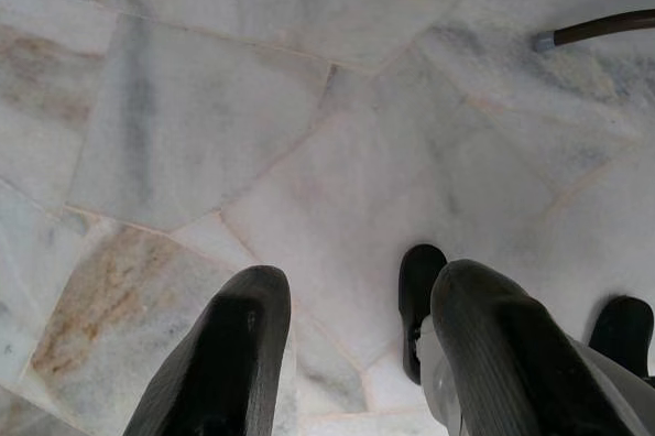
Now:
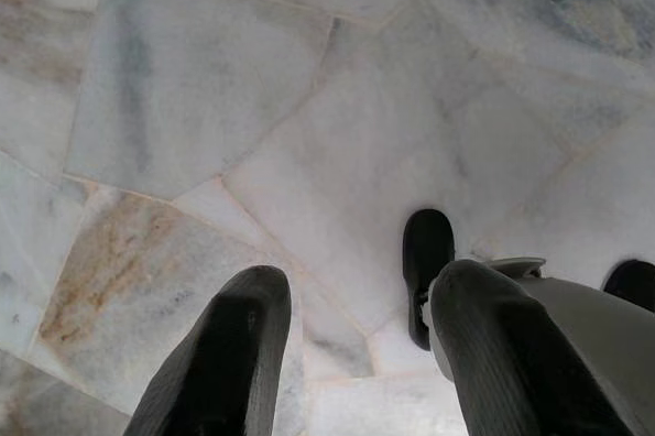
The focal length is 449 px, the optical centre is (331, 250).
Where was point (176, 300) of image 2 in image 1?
[170, 331]
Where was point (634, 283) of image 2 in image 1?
[625, 319]
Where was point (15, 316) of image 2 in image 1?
[8, 346]
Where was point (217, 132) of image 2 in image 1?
[217, 168]
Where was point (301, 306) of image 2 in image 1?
[294, 339]
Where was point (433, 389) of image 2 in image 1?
[427, 425]
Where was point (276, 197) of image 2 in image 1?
[273, 231]
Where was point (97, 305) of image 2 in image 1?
[91, 336]
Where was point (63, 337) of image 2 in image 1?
[54, 368]
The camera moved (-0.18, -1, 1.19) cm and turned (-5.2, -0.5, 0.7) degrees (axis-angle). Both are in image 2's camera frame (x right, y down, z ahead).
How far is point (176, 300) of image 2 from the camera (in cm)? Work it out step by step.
Match in image 1: (170, 331)
Lens distortion: small
Without the rotation = (170, 331) rotated by (5.2, 0.5, -0.7) degrees = (177, 291)
Shift in y = 291 − 300 = -9 px, too small to triangulate
Estimated depth ≈ 69.1 cm
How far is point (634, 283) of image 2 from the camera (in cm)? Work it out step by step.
Match in image 1: (625, 319)
Lens distortion: small
Without the rotation = (625, 319) rotated by (5.2, 0.5, -0.7) degrees = (628, 274)
Shift in y = 274 − 283 = -9 px, too small to triangulate
Estimated depth ≈ 61.8 cm
